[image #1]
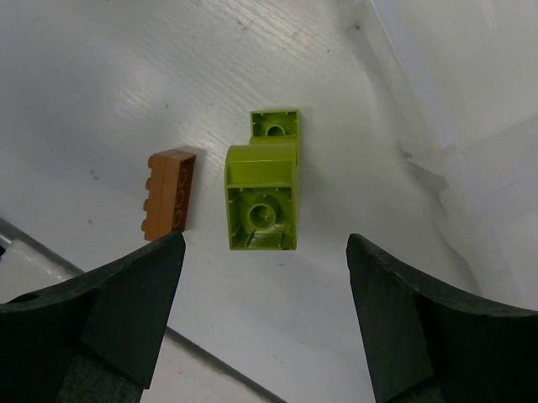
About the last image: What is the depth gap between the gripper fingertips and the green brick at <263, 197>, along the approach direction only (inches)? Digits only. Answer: 0.7
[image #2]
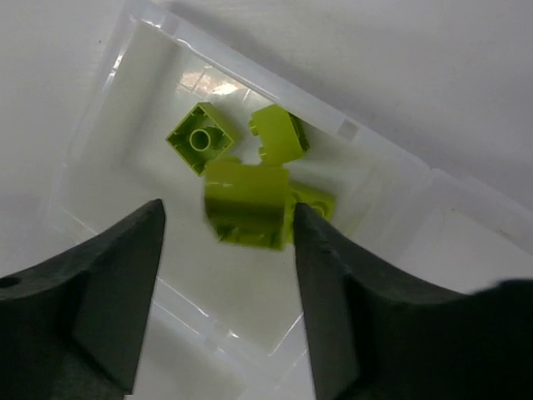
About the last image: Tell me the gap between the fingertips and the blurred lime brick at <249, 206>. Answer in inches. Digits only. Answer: 0.9
